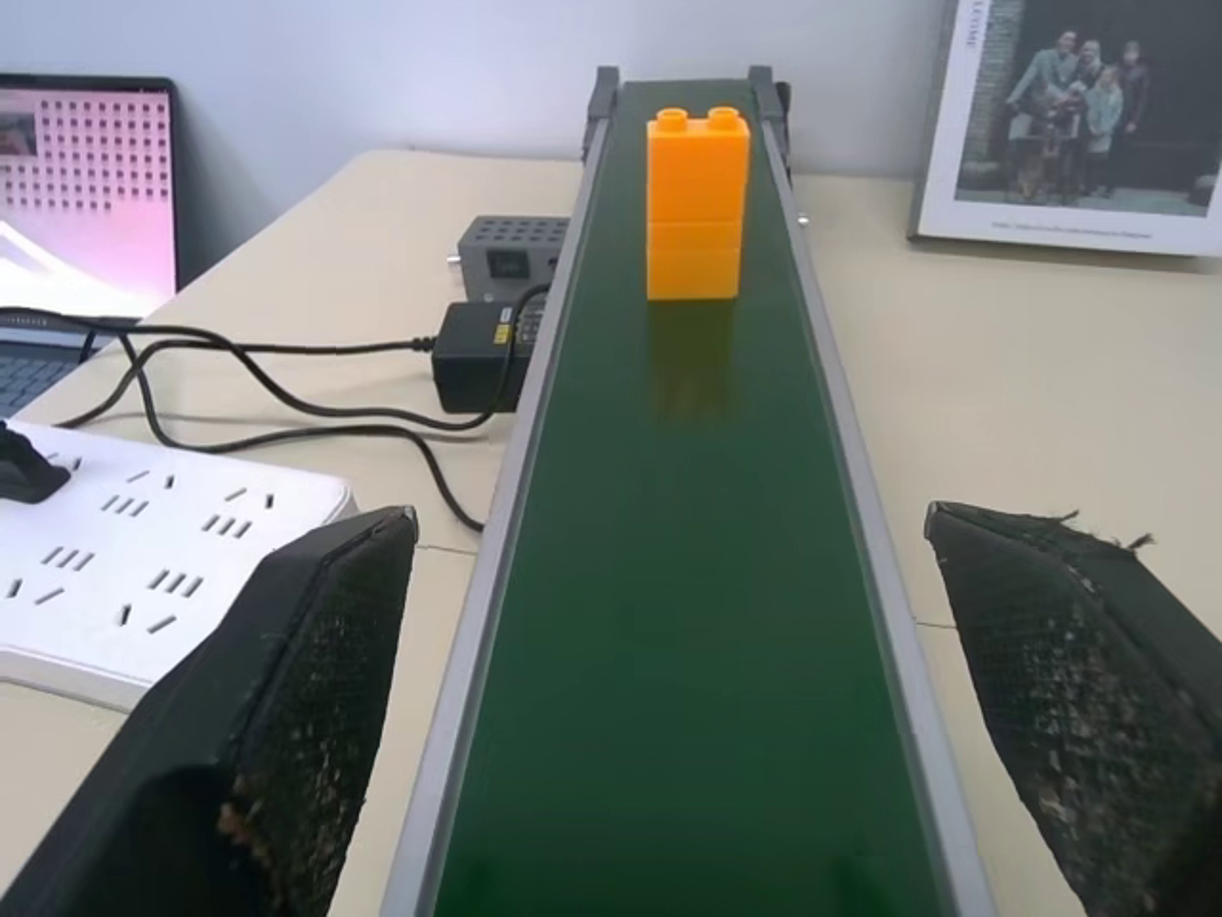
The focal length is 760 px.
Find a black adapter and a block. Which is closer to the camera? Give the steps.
Black adapter: pixel (487, 352), depth ≈ 32.7 cm
Block: pixel (697, 201), depth ≈ 24.9 cm
Compare the depths: 24.9 < 32.7
Closer to the camera: block
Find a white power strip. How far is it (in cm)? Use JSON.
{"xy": [134, 562], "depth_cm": 24.4}
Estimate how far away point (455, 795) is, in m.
0.136
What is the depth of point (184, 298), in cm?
45.2
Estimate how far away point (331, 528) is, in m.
0.087
